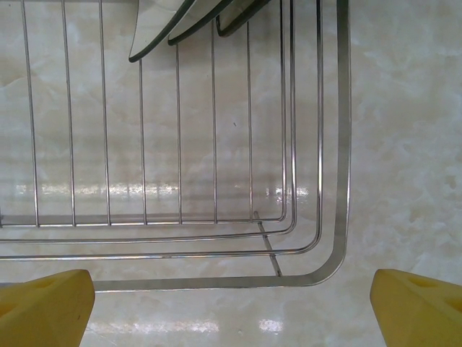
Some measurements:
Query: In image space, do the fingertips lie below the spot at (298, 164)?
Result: yes
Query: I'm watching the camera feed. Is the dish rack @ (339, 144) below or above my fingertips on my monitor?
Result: above
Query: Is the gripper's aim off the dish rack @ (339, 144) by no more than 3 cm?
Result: no
